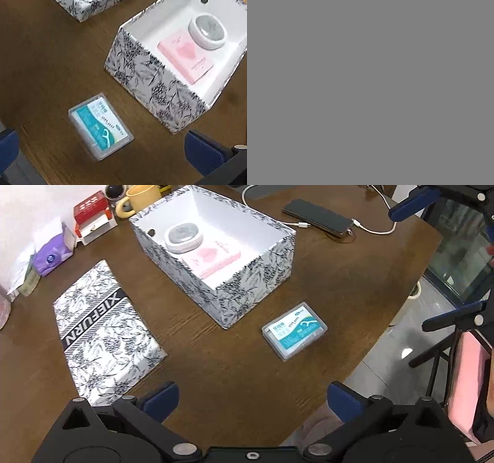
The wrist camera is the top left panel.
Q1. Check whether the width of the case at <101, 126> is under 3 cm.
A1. no

